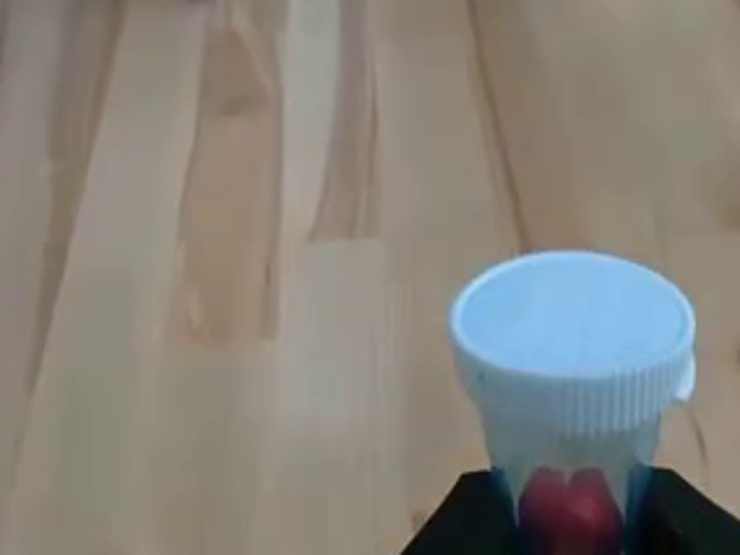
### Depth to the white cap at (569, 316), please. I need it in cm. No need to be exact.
9

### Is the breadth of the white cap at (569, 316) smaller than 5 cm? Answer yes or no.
Yes.

